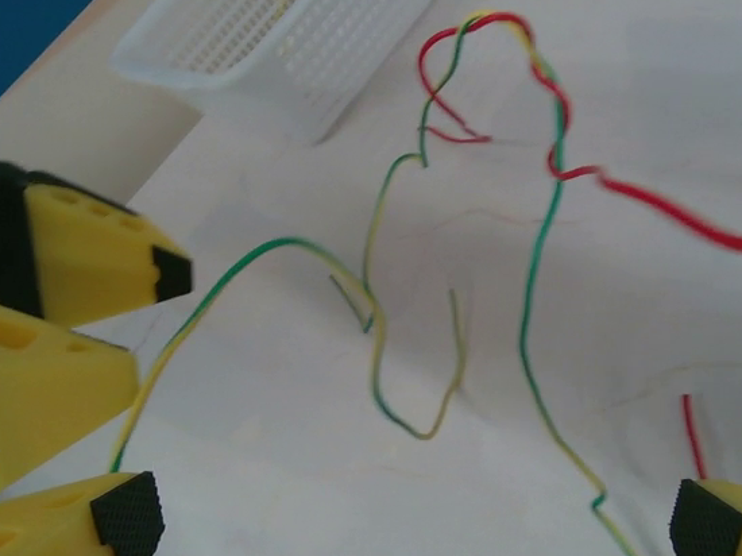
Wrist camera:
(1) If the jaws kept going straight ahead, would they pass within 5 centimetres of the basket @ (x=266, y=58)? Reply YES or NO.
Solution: NO
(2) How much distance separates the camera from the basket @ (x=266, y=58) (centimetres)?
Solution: Somewhere near 35.5 centimetres.
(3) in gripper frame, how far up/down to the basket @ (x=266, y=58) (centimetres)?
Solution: It's 6.5 centimetres up.
